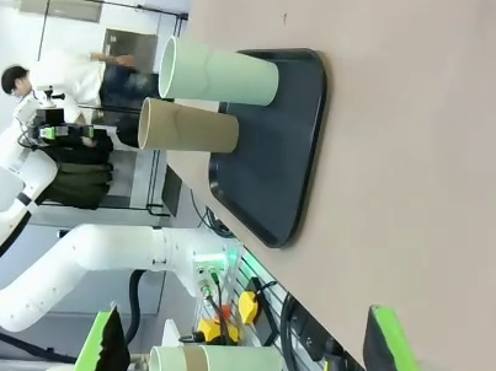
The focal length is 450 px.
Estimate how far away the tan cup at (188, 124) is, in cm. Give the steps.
True size ~ 7.0 cm
Opposite edges: (187, 150), (190, 107)
Apparent size = sqrt((190 - 187)**2 + (150 - 107)**2) = 43 px
Depth = focal length * true size / apparent size = 450 * 7.0 / 43 = 73.3 cm
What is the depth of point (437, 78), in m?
0.350
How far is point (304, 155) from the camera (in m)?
0.546
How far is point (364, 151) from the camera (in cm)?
44.3
